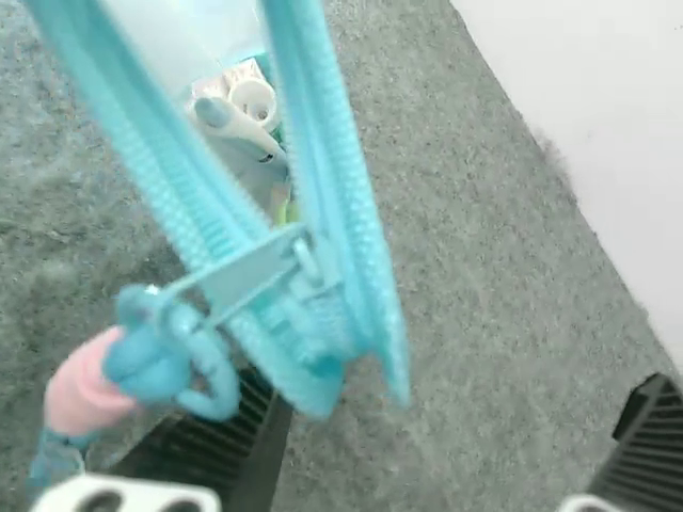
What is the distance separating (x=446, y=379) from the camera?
0.922 feet

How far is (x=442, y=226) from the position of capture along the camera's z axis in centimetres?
32.5

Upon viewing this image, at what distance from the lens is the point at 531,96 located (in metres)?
0.424

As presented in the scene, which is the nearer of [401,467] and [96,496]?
[96,496]

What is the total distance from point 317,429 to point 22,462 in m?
0.122

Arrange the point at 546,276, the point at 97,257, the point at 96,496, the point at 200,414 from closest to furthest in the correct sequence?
the point at 96,496 → the point at 200,414 → the point at 97,257 → the point at 546,276

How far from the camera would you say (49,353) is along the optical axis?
20.0cm

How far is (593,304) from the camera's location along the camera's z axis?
368 millimetres

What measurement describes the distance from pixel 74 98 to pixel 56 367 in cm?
13.6

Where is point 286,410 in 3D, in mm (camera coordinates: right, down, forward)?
(-14, 34, 108)

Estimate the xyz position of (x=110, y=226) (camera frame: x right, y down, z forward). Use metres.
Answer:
(-0.114, -0.014, 0.229)

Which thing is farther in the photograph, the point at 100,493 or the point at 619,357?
the point at 619,357

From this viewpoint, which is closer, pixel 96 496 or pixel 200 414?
pixel 96 496

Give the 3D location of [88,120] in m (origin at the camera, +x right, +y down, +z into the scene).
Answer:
(-0.133, -0.069, 0.245)

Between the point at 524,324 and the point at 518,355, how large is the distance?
2.4 cm

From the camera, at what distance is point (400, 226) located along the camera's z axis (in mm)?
309

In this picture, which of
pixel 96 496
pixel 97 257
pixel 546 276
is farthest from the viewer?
pixel 546 276

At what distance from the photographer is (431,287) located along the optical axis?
11.88 inches

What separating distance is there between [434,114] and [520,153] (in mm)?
86

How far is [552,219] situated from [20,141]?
35.5cm

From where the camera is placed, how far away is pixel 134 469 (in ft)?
0.258

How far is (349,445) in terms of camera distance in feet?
0.791

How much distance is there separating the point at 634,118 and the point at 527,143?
8.2cm
